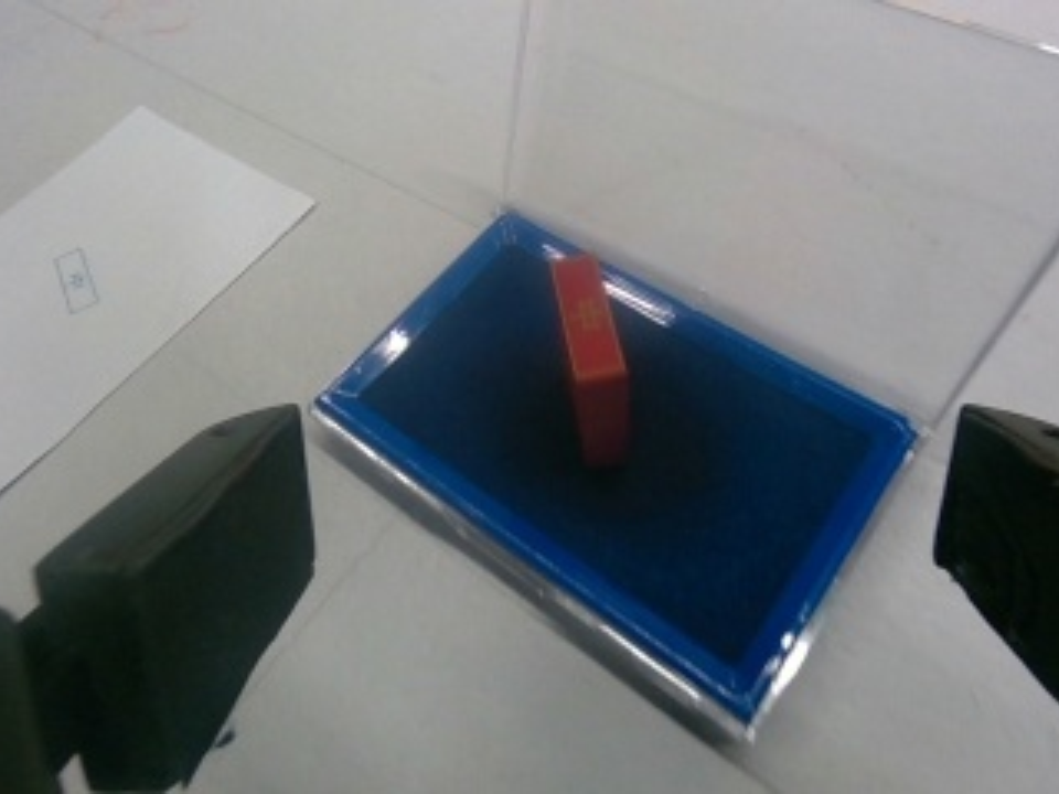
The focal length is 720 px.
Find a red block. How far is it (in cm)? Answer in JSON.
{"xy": [587, 312], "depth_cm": 14.8}
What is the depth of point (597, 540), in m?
0.168
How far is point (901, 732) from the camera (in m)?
0.156
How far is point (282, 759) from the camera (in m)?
0.166
